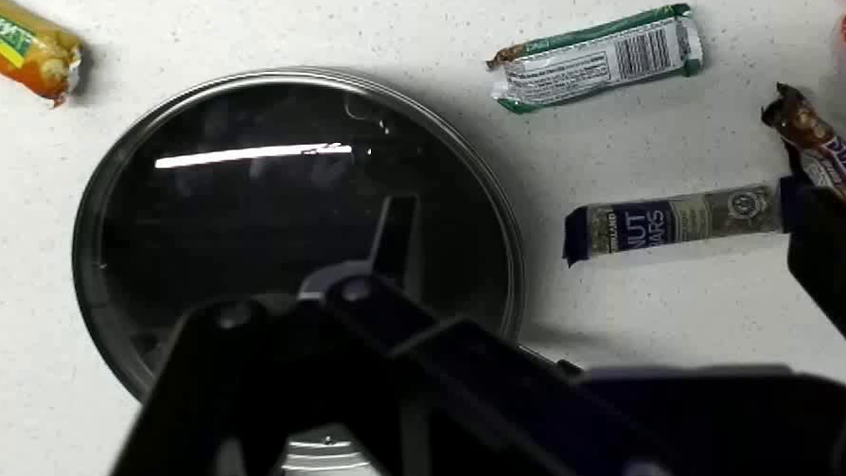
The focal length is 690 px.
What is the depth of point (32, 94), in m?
0.454
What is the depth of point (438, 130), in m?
0.400
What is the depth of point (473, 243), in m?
0.481
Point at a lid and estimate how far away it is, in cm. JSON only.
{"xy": [240, 185], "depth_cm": 47.1}
